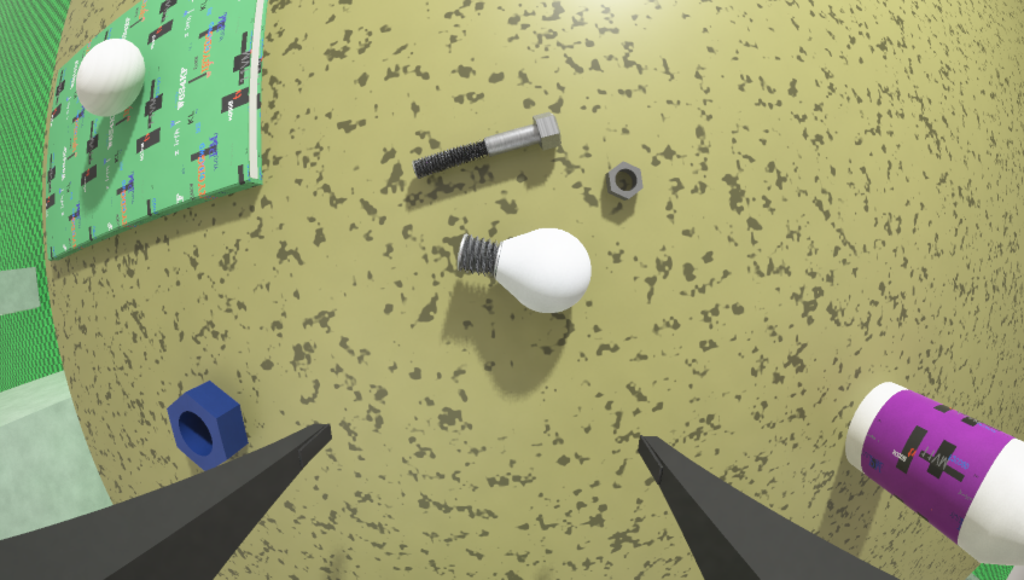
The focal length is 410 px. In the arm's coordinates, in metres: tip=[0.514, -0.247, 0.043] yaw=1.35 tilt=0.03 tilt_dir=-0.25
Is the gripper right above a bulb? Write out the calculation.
Bulb: pixel (533, 267)
Where the gripper would land: (493, 378)
Error right in the image: about 0.014 m
Error up in the image: about 0.047 m
Image right, in the arm's axes = (cos(yaw), sin(yaw)) = (cos(1.35), sin(1.35)) = (0.219, 0.976)
Image up, in the arm's axes = (-sin(yaw), cos(yaw)) = (-0.976, 0.219)
Move = error right * image right + error up * image up = 0.014 * (0.219, 0.976) + 0.047 * (-0.976, 0.219) = (-0.043, 0.024) m
New position = tip + move = (0.514, -0.247) + (-0.043, 0.024) = (0.471, -0.223) m
Length of the move = sqrt((-0.043)^2 + 0.024^2) = 0.049 m
Lined up (within 0.02 m)? 0.049 >= 0.02, so no
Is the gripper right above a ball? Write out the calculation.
Ball: pixel (112, 77)
Where the gripper would land: (493, 378)
Error right in the image: about -0.188 m
Error up in the image: about 0.142 m
Image right, in the arm's axes = (cos(yaw), sin(yaw)) = (cos(1.35), sin(1.35)) = (0.219, 0.976)
Image up, in the arm's axes = (-sin(yaw), cos(yaw)) = (-0.976, 0.219)
Move = error right * image right + error up * image up = -0.188 * (0.219, 0.976) + 0.142 * (-0.976, 0.219) = (-0.180, -0.152) m
New position = tip + move = (0.514, -0.247) + (-0.180, -0.152) = (0.334, -0.399) m
Length of the move = sqrt((-0.180)^2 + (-0.152)^2) = 0.236 m
Lined up (within 0.02 m)? 0.236 >= 0.02, so no
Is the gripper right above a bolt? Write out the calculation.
Bolt: pixel (494, 145)
Where the gripper would land: (493, 378)
Error right in the image: about 0.000 m
Error up in the image: about 0.091 m
Image right, in the arm's axes = (cos(yaw), sin(yaw)) = (cos(1.35), sin(1.35)) = (0.219, 0.976)
Image up, in the arm's axes = (-sin(yaw), cos(yaw)) = (-0.976, 0.219)
Move = error right * image right + error up * image up = 0.000 * (0.219, 0.976) + 0.091 * (-0.976, 0.219) = (-0.089, 0.020) m
New position = tip + move = (0.514, -0.247) + (-0.089, 0.020) = (0.425, -0.227) m
Length of the move = sqrt((-0.089)^2 + 0.020^2) = 0.091 m
Lined up (within 0.02 m)? 0.091 >= 0.02, so no
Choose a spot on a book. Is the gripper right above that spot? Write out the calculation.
Book: pixel (166, 127)
Where the gripper would land: (493, 378)
Error right in the image: about -0.169 m
Error up in the image: about 0.118 m
Image right, in the arm's axes = (cos(yaw), sin(yaw)) = (cos(1.35), sin(1.35)) = (0.219, 0.976)
Image up, in the arm's axes = (-sin(yaw), cos(yaw)) = (-0.976, 0.219)
Move = error right * image right + error up * image up = -0.169 * (0.219, 0.976) + 0.118 * (-0.976, 0.219) = (-0.152, -0.139) m
New position = tip + move = (0.514, -0.247) + (-0.152, -0.139) = (0.362, -0.386) m
Length of the move = sqrt((-0.152)^2 + (-0.139)^2) = 0.206 m
Lined up (within 0.02 m)? 0.206 >= 0.02, so no
